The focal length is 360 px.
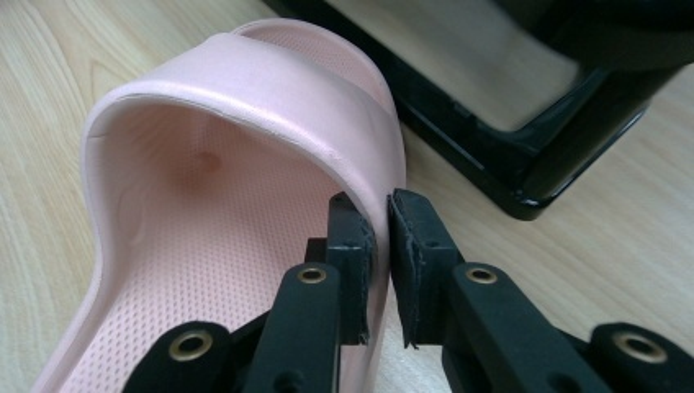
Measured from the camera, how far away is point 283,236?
148mm

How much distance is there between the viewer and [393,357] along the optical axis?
0.14 m

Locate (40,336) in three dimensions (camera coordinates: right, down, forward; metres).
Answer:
(-0.115, 0.053, 0.133)

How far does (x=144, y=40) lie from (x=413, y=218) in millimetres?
232

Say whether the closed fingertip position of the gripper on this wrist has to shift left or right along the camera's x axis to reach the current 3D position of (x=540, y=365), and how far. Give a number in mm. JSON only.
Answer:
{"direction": "right", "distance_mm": 17}

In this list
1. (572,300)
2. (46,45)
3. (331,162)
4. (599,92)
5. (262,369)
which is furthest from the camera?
(46,45)

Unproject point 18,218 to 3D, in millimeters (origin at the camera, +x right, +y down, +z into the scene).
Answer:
(-146, 10, 157)

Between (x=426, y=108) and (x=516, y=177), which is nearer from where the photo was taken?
(x=516, y=177)

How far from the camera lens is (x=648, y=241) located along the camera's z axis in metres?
0.17

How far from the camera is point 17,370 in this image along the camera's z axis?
0.415 ft

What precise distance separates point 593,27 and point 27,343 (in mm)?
216

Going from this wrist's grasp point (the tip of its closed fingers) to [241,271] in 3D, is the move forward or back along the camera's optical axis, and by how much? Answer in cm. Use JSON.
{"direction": "forward", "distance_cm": 2.1}

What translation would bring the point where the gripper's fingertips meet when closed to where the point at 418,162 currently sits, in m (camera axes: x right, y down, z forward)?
(0.029, -0.024, 0.078)

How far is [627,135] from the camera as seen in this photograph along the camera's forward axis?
214 millimetres

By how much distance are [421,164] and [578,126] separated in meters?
0.07

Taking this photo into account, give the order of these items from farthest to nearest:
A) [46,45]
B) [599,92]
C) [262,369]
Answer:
[46,45], [599,92], [262,369]

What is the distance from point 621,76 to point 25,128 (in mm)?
265

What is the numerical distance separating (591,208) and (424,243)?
0.506 ft

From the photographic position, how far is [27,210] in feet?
0.52

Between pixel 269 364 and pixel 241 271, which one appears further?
pixel 241 271

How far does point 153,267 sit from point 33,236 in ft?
0.24

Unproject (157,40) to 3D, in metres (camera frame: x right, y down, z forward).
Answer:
(-0.123, -0.102, 0.230)

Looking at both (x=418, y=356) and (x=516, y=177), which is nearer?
(x=418, y=356)

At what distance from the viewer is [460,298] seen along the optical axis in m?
0.06

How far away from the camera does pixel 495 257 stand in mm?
164

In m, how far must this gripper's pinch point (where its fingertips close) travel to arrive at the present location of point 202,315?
0.07

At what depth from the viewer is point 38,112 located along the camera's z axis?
0.19 metres
